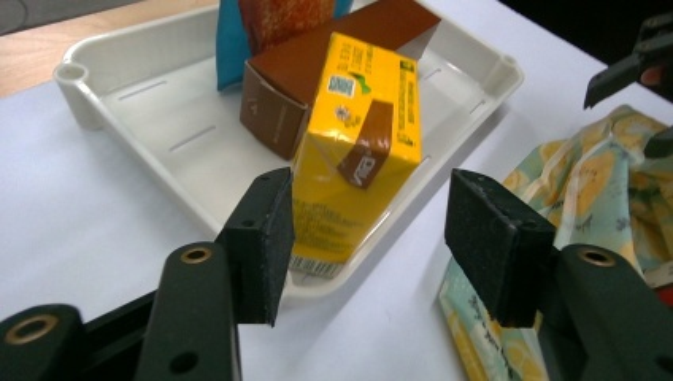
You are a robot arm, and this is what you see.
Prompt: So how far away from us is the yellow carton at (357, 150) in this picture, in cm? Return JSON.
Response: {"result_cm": 11.3}

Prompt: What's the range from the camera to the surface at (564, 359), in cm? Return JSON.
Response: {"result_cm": 6.5}

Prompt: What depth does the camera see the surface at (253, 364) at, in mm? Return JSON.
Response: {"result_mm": 167}

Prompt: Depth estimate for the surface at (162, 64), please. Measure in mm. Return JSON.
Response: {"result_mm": 250}

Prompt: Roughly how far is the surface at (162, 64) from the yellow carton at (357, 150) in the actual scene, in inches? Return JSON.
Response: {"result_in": 8.1}

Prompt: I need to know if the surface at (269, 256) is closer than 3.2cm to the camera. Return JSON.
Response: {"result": false}

